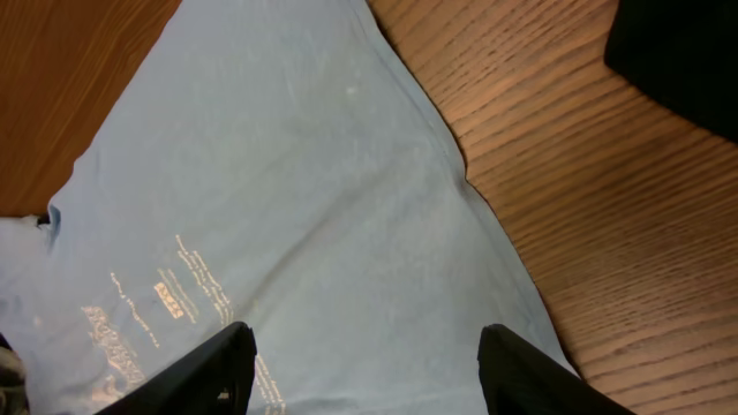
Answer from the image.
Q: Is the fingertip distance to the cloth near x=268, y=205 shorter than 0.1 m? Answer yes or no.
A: no
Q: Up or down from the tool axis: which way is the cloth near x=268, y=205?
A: down
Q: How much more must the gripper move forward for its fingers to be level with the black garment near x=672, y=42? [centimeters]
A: 11.6 cm
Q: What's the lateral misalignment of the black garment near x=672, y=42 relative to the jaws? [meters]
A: right 0.141 m
